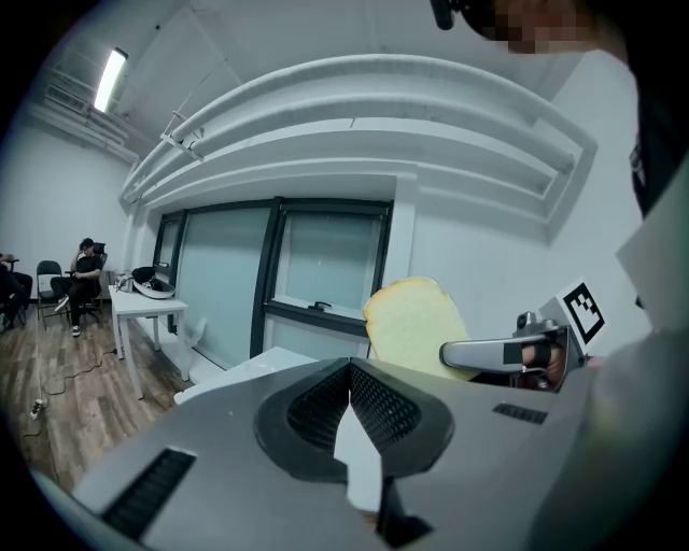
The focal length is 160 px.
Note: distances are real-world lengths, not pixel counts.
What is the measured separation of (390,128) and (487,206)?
2.202 ft

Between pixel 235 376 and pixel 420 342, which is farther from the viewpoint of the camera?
pixel 235 376

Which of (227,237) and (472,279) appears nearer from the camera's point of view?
(472,279)

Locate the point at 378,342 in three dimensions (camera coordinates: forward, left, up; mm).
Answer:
(171, -35, -74)

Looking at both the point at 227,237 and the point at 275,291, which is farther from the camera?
the point at 227,237

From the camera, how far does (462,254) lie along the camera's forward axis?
0.717 m

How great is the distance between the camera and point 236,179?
1.004 meters

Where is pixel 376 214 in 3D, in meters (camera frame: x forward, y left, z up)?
(1.037, -0.199, 0.415)

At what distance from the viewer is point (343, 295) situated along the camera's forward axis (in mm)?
1131

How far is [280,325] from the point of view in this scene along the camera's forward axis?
1.233 metres

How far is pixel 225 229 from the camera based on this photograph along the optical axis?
1405 mm

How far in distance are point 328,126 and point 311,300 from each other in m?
1.153

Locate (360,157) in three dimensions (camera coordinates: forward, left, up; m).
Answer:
(0.849, -0.082, 0.717)

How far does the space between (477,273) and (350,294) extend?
0.779m

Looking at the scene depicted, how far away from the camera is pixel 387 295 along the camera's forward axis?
0.186 m

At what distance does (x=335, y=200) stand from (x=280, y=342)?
119.8cm

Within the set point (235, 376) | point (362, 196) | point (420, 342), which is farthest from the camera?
point (362, 196)

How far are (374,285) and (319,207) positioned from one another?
2.226 feet

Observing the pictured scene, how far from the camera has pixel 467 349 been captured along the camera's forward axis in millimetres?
126

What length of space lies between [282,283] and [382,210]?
0.922 metres

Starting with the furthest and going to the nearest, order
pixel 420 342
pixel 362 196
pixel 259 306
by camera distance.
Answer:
pixel 259 306 → pixel 362 196 → pixel 420 342

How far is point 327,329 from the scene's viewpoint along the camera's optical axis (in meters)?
1.152

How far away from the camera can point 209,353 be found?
140.4 cm
